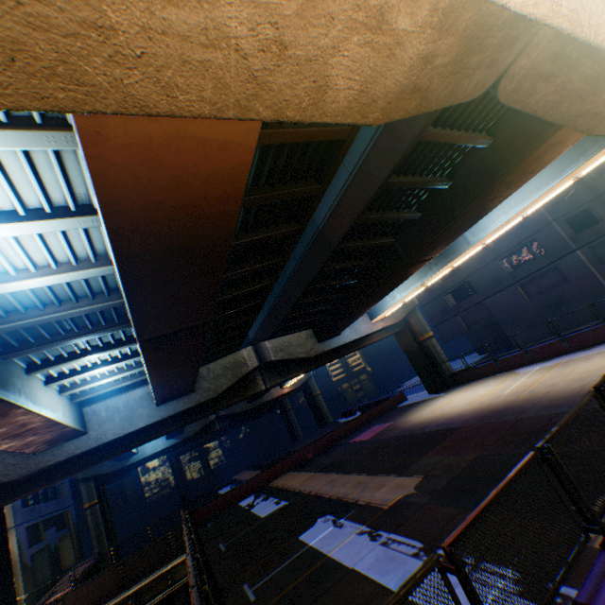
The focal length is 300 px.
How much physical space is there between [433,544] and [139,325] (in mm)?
8928

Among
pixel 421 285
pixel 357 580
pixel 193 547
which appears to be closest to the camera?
pixel 357 580

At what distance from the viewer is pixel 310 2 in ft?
7.55

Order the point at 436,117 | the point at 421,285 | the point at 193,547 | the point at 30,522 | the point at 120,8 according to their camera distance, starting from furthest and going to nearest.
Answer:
the point at 30,522 > the point at 421,285 > the point at 193,547 > the point at 436,117 > the point at 120,8

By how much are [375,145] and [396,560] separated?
11.3m

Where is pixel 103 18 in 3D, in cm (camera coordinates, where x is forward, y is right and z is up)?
(189, -124, 177)

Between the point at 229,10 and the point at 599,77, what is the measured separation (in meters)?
7.65

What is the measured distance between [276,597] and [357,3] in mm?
11971

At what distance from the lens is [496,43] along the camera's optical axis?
166 inches

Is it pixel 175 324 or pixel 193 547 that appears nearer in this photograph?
pixel 175 324

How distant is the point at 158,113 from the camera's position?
99.6 inches

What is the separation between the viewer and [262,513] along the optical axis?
54.2 feet

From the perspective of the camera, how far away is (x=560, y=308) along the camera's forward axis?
27047 mm

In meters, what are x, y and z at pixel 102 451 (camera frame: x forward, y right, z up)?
(16.39, -10.83, -8.07)

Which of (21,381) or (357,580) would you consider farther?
(21,381)

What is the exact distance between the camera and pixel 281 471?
24547 millimetres

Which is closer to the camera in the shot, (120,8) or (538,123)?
(120,8)

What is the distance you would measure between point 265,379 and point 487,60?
19814mm

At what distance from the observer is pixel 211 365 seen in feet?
62.4

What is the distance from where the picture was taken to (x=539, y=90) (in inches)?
231

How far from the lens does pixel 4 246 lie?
5828 millimetres

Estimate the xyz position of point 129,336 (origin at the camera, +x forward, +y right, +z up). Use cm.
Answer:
(1154, -662, -128)

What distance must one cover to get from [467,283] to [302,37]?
37086mm
